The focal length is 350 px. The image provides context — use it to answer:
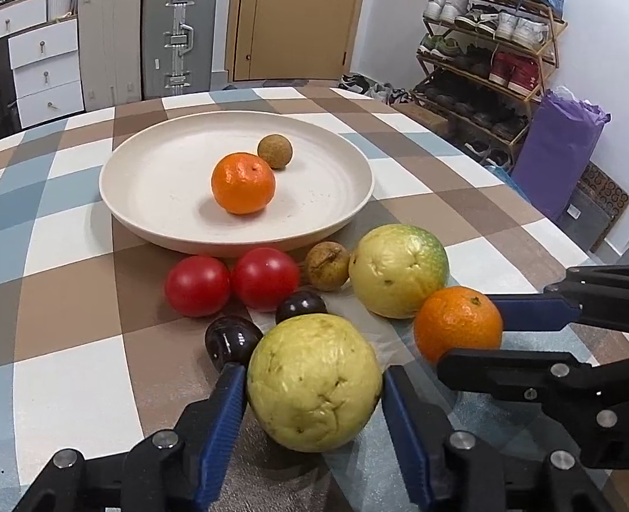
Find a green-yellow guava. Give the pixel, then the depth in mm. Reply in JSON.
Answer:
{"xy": [397, 269], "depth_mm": 150}

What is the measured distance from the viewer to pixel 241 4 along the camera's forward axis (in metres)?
1.730

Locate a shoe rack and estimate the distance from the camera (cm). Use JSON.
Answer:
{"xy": [487, 56], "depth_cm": 129.3}

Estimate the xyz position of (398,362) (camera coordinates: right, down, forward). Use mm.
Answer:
(42, 52, 163)

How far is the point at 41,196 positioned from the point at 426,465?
31.4cm

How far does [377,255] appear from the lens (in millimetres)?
156

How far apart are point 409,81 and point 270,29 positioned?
0.955m

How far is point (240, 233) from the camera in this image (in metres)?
0.213

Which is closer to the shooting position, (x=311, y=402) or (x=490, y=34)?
(x=311, y=402)

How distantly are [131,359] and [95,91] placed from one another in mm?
1707

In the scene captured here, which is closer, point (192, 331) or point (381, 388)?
point (381, 388)

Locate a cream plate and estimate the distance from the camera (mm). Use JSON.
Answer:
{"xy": [141, 209], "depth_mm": 218}

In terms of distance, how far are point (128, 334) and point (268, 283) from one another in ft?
0.245

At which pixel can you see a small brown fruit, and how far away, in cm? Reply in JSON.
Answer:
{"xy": [325, 265], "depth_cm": 17.7}

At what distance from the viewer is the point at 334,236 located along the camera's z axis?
0.754ft

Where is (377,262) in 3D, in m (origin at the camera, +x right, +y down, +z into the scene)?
(0.028, 0.003, 0.155)

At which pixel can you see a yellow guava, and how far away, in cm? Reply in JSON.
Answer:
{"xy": [314, 397], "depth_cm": 9.6}

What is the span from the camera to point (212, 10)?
1.290 m

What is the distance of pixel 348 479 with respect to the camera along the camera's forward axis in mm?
117

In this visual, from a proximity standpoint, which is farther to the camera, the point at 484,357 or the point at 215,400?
the point at 484,357

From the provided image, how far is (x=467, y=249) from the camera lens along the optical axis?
24.5 centimetres

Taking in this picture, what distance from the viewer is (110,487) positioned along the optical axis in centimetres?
5.8

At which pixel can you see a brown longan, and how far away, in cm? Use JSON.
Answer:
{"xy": [276, 152], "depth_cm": 26.4}
